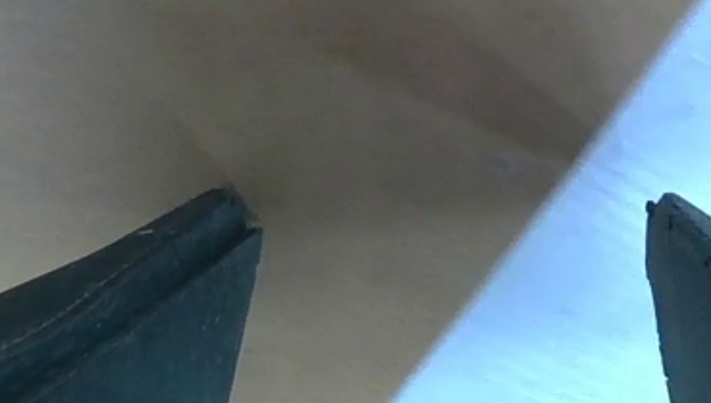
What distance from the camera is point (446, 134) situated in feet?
0.485

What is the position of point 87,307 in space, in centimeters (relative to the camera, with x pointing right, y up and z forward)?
(-2.8, -1.1, 9.7)

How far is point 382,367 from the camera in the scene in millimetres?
177

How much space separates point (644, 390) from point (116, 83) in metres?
0.133

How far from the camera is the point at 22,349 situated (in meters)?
0.084

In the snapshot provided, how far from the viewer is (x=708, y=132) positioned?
0.508 ft

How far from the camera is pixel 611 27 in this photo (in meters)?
0.140

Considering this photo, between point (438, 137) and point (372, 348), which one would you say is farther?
point (372, 348)

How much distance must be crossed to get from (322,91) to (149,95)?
0.028 meters

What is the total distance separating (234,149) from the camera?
14.7cm

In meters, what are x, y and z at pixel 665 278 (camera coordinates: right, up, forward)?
(0.050, -0.013, 0.131)

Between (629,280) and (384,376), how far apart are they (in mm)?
55

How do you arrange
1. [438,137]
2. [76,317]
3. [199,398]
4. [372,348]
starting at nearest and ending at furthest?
[76,317] < [199,398] < [438,137] < [372,348]

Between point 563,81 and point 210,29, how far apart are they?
61 mm

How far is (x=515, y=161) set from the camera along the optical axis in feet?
0.499

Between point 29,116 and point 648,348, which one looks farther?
point 648,348

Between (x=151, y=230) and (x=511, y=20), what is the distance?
0.066m

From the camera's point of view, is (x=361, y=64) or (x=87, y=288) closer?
(x=87, y=288)

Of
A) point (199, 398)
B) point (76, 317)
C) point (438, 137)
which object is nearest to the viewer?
point (76, 317)

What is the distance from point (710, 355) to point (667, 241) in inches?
1.08

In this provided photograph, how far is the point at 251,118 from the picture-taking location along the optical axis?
0.144m

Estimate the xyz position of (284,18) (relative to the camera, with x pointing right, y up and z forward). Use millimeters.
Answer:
(-11, 30, 135)

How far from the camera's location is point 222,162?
0.148m
